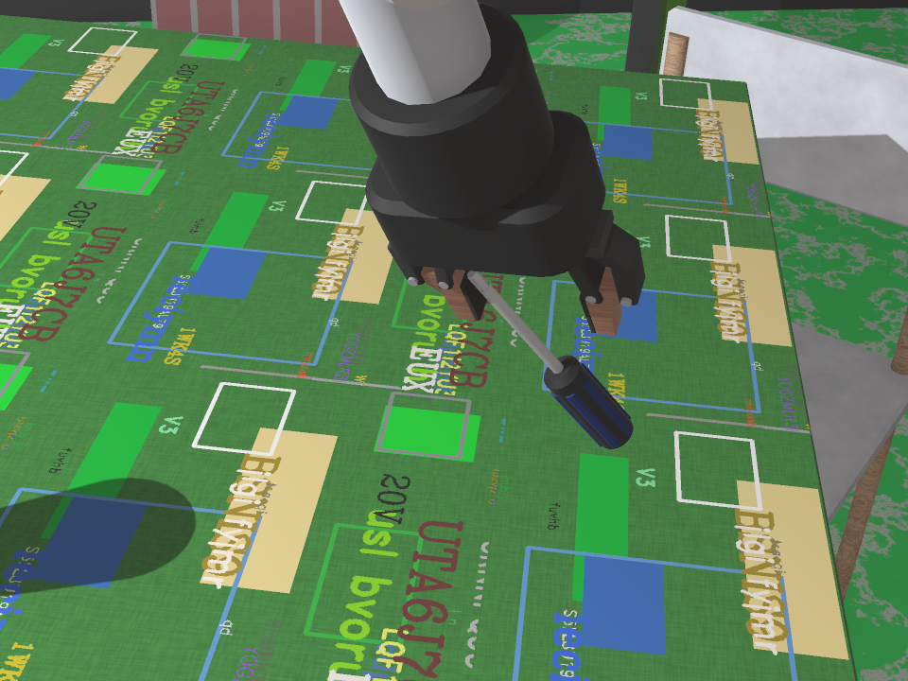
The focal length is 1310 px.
Question: Give the depth of the screwdriver at [568, 380] relative to the camera.
[a] 112.6 cm
[b] 205.7 cm
[c] 376.0 cm
[d] 61.6 cm
Answer: d

Question: whats closer to the camera point [451, 270] or point [269, 86]
[a] point [269, 86]
[b] point [451, 270]
Answer: b

Question: Which is the far one, point [625, 454] or point [235, 218]?
[a] point [625, 454]
[b] point [235, 218]
Answer: b

Question: So how much further back is point [743, 147] than point [152, 318], then?
[a] 45.3 cm
[b] 30.1 cm
[c] 20.0 cm
Answer: b

Question: Give me the direct distance from point [717, 421] to the screwdriver at [568, 380].
[a] 31.3 cm
[b] 7.9 cm
[c] 15.7 cm
[d] 4.0 cm
Answer: a

Question: Next, the distance between point [269, 86] and point [743, 147].
[a] 139.2 cm
[b] 97.6 cm
[c] 47.9 cm
[d] 68.4 cm
Answer: c

Question: What depth would a depth sensor at the camera report for point [717, 421]?
[a] 366.4 cm
[b] 739.5 cm
[c] 181.6 cm
[d] 90.0 cm
Answer: d

Question: How far is point [451, 270] located from point [625, 454]?
[a] 7.9 cm
[b] 33.7 cm
[c] 12.8 cm
[d] 20.8 cm
Answer: b

